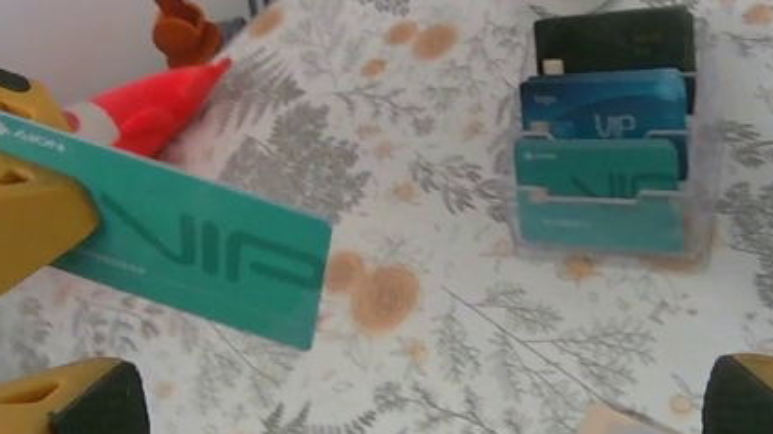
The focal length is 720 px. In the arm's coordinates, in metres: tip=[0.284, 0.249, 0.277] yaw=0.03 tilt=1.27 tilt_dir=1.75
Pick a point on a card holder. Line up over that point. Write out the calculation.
Card holder: pixel (614, 224)
Going straight down, the gripper lands: below the picture
Gap right in the picture ≈ -0.001 m
Gap up in the picture ≈ 0.189 m
Picture right, in the arm's axes = (cos(yaw), sin(yaw)) = (cos(0.03), sin(0.03)) = (1.000, 0.030)
Picture up, in the arm's axes = (-sin(yaw), cos(yaw)) = (-0.030, 1.000)
Move = gap right × picture right + gap up × picture up = -0.001 × (1.000, 0.030) + 0.189 × (-0.030, 1.000) = (-0.007, 0.189) m
Target = tip + move = (0.284, 0.249) + (-0.007, 0.189) = (0.277, 0.438) m
Distance to move = √((-0.007)² + 0.189²) = 0.189 m
Lined up to begin with (within 0.02 m)? 0.189 ≥ 0.02, so no
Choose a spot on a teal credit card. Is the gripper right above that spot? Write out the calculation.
Teal credit card: pixel (184, 244)
Going straight down, the gripper lands: below the picture
Gap right in the picture ≈ -0.073 m
Gap up in the picture ≈ 0.060 m
Picture right, in the arm's axes = (cos(yaw), sin(yaw)) = (cos(0.03), sin(0.03)) = (1.000, 0.030)
Picture up, in the arm's axes = (-sin(yaw), cos(yaw)) = (-0.030, 1.000)
Move = gap right × picture right + gap up × picture up = -0.073 × (1.000, 0.030) + 0.060 × (-0.030, 1.000) = (-0.075, 0.058) m
Target = tip + move = (0.284, 0.249) + (-0.075, 0.058) = (0.209, 0.307) m
Distance to move = √((-0.075)² + 0.058²) = 0.095 m
Lined up (within 0.02 m)? 0.095 ≥ 0.02, so no
